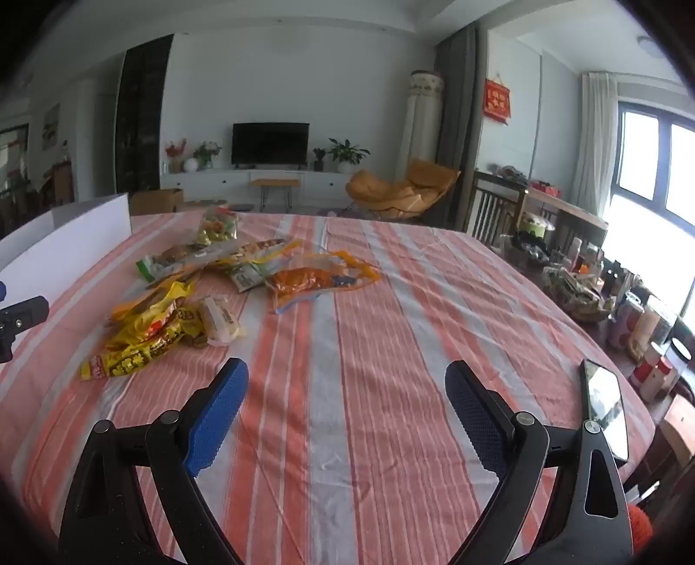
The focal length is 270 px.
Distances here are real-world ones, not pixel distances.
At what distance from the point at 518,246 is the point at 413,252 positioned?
486 mm

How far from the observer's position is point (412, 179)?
2.217 meters

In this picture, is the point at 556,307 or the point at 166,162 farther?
the point at 166,162

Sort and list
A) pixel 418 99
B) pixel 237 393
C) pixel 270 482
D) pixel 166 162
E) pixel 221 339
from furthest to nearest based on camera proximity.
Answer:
pixel 166 162 → pixel 418 99 → pixel 221 339 → pixel 270 482 → pixel 237 393

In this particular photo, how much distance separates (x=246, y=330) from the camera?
0.864ft

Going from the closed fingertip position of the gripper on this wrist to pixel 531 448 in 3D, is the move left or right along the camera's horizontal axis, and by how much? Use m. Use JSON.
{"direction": "right", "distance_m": 0.049}

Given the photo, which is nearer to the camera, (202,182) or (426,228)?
(426,228)

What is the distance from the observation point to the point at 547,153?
1.933 meters

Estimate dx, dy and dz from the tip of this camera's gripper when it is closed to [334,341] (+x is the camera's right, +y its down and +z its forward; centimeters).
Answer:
(-1.1, 1.7, 13.8)

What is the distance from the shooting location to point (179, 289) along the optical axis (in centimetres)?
25.5

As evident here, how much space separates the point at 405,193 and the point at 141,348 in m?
1.823

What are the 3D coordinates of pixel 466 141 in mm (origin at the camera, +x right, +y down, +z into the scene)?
(1135, -1366, 2038)

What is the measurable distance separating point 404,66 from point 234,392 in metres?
3.338

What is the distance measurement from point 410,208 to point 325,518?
1901mm

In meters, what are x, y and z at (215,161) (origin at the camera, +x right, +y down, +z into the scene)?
(-1.464, -1.445, 2.567)

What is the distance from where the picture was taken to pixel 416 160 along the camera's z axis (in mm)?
2288

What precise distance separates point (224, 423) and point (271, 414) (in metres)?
0.116

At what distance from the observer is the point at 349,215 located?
2254mm

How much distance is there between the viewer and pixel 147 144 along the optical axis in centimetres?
221.0

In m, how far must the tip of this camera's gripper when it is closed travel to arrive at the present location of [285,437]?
0.090

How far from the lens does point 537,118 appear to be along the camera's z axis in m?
1.761

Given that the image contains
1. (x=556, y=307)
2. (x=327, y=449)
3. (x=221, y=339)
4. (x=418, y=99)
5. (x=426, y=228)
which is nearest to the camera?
(x=327, y=449)

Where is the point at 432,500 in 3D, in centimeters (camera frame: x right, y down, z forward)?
(5.9, 14.0, 12.9)

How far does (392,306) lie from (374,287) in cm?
4.8

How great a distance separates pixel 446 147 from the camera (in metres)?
2.247

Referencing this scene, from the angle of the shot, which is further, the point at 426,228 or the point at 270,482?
the point at 426,228

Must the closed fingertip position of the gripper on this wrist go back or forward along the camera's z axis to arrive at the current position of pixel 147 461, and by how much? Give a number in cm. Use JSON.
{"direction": "back", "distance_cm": 7.8}
